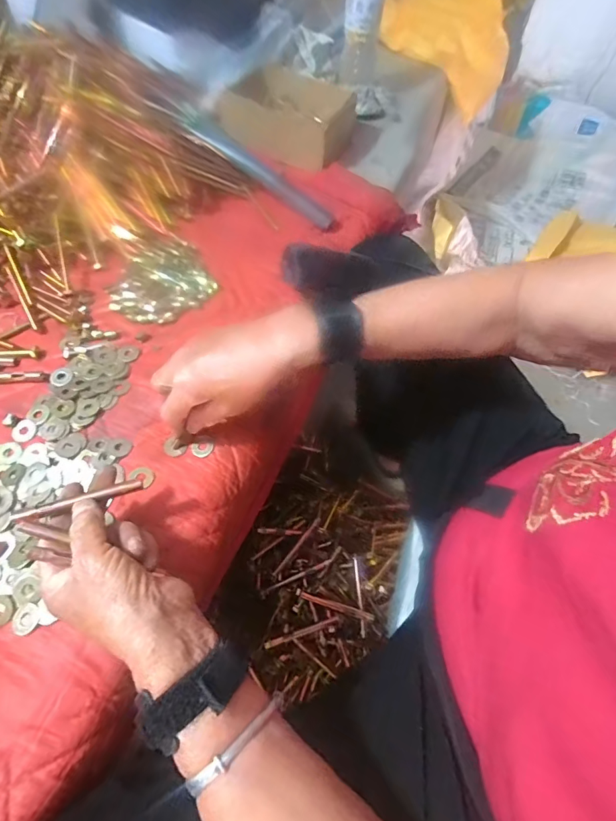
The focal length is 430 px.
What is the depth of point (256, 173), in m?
0.568
